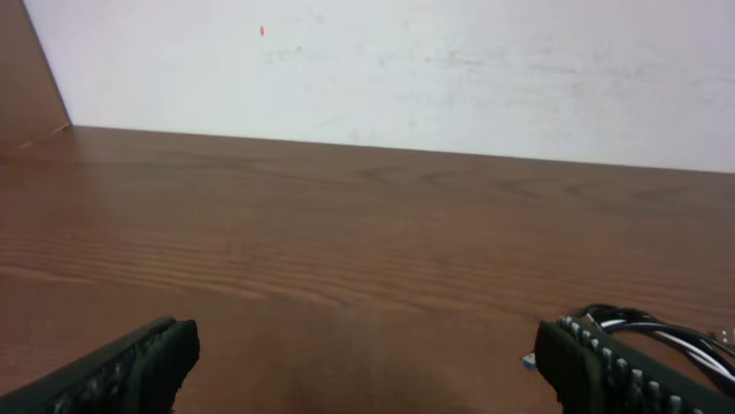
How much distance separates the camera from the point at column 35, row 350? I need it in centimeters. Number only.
27.2
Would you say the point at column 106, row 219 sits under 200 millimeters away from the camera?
no
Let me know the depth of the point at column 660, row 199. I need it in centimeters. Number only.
51.3
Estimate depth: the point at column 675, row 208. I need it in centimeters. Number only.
49.6
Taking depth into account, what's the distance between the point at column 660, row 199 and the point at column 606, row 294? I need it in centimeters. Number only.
26.1
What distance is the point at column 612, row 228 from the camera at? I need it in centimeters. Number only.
44.8
